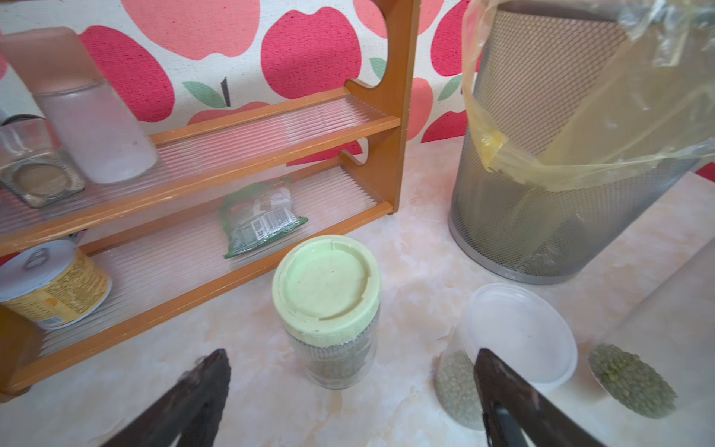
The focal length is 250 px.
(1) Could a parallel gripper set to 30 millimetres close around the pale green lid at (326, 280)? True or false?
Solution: false
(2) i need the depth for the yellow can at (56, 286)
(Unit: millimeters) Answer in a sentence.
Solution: Its depth is about 268 millimetres.
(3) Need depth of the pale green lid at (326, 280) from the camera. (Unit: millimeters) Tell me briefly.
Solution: 186 millimetres or so.
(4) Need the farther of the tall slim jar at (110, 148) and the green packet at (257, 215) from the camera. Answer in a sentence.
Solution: The green packet is deeper.
